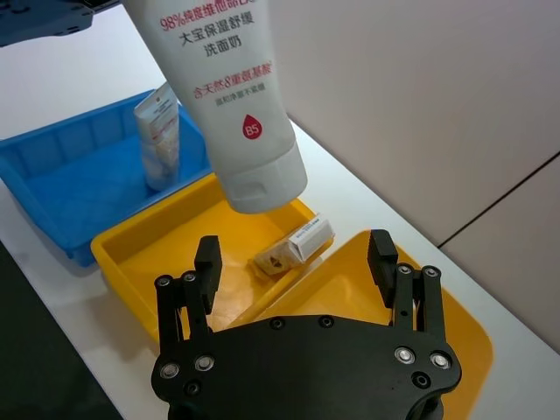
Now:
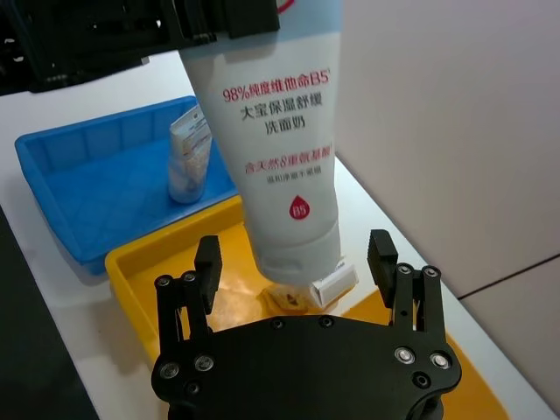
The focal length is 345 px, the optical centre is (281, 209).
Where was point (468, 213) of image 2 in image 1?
[432, 161]
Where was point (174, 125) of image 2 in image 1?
[138, 108]
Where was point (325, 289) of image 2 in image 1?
[304, 243]
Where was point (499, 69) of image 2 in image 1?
[434, 18]
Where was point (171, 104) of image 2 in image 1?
[135, 99]
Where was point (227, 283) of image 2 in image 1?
hidden
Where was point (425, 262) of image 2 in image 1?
[402, 217]
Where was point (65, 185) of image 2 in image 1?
[44, 188]
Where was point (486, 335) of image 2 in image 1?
[468, 275]
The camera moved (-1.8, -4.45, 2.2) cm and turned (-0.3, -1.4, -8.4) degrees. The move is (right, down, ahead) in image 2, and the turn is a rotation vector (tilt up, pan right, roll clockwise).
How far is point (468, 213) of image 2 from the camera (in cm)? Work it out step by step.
Same point in image 1: (432, 161)
Lens distortion: small
Without the rotation = (432, 161) rotated by (0.3, 1.4, 8.4) degrees = (448, 182)
Parallax in y = 182 − 213 = -31 px
Pixels from centre = 182 − 209 = -27 px
Depth = (focal length × move down − pixels from centre × move ahead) ÷ parallax = (345 × (-4.45) − (-27) × 2.2) ÷ (-31) = (-1535.25 − (-59.4)) ÷ (-31) = -1475.85 ÷ (-31) = 47.6 cm
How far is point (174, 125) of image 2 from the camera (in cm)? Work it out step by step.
Same point in image 1: (138, 108)
Lens distortion: small
Without the rotation = (138, 108) rotated by (0.3, 1.4, 8.4) degrees = (164, 88)
Parallax in y = 88 − 125 = -37 px
Pixels from centre = 88 − 209 = -121 px
Depth = (focal length × move down − pixels from centre × move ahead) ÷ parallax = (345 × (-4.45) − (-121) × 2.2) ÷ (-37) = (-1535.25 − (-266.2)) ÷ (-37) = -1269.05 ÷ (-37) = 34.3 cm
